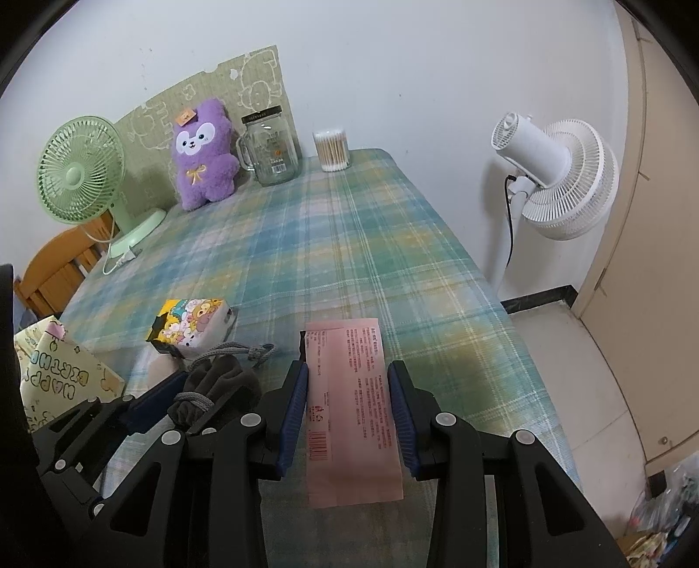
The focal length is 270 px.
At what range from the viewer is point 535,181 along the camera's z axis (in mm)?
415

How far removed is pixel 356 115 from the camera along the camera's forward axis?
472mm

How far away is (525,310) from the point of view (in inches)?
40.38

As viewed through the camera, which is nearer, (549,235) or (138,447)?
(138,447)

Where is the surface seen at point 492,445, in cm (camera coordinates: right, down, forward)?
(4.6, 4.6, 6.7)

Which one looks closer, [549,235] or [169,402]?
[169,402]

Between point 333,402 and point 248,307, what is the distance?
0.145m

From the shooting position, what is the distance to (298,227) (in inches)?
12.22

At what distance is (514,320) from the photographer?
1.008m

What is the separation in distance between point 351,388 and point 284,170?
0.435m

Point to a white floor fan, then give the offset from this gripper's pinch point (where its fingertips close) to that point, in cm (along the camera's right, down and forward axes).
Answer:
[555,175], offset (41.3, -28.7, 24.2)

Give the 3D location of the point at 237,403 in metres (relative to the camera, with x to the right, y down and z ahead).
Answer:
(-0.060, 0.056, 0.132)

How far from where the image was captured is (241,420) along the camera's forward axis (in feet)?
0.252

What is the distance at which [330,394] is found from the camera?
119 mm

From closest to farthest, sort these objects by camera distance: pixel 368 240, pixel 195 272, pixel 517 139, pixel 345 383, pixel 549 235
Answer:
pixel 345 383
pixel 368 240
pixel 195 272
pixel 517 139
pixel 549 235

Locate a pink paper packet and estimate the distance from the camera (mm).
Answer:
[350,406], 114 mm

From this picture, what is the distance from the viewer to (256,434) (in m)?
0.073

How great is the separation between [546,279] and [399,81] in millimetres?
952

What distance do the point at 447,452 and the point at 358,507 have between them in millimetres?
79
